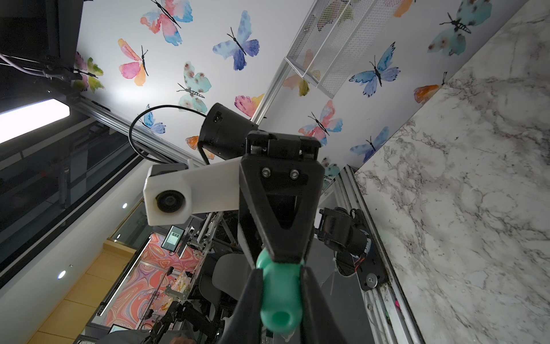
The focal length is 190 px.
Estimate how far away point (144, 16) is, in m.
0.529
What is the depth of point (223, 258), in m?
1.445
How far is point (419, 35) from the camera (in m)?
0.519
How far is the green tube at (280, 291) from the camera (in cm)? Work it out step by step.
True size ≈ 1.5 cm
Endpoints: (263, 291), (300, 291)
Apparent size = 300 − 263 = 37 px
Distance from the camera = focal length × true size ÷ apparent size = 190 × 1.5 ÷ 37 = 7.7 cm
